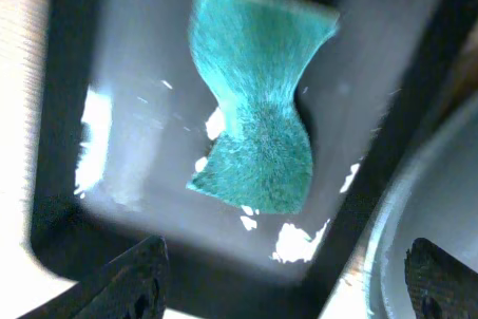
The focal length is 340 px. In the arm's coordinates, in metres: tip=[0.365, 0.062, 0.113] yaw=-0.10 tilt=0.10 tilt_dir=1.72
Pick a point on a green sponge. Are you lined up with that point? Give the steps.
Green sponge: at (259, 112)
Going straight down, the gripper lands at: (290, 131)
Error right in the picture ≈ -0.017 m
Error up in the picture ≈ 0.011 m
Picture right, in the arm's axes = (cos(yaw), sin(yaw)) = (cos(-0.10), sin(-0.10)) = (0.995, -0.100)
Picture up, in the arm's axes = (-sin(yaw), cos(yaw)) = (0.100, 0.995)
Move = error right × picture right + error up × picture up = -0.017 × (0.995, -0.100) + 0.011 × (0.100, 0.995) = (-0.016, 0.013) m
Goal = tip + move = (0.365, 0.062) + (-0.016, 0.013) = (0.349, 0.075) m
Distance to move = √((-0.016)² + 0.013²) = 0.021 m
Lined up (within 0.02 m)? 0.021 ≥ 0.02, so no
